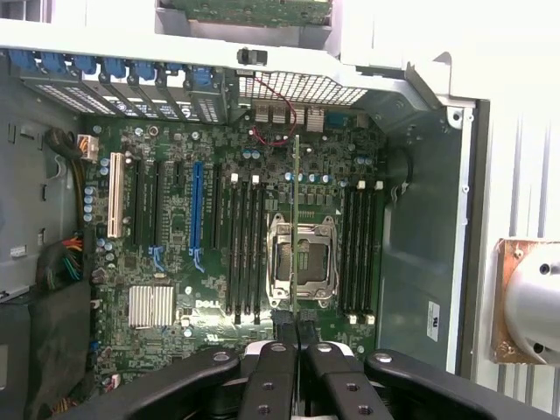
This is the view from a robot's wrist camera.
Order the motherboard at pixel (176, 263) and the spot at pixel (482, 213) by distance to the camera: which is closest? spot at pixel (482, 213)
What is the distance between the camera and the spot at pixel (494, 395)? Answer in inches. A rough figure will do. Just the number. 3
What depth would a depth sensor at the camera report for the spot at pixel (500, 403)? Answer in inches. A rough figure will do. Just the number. 3
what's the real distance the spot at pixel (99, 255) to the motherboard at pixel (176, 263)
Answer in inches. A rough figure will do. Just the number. 3
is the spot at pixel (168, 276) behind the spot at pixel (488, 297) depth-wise No.
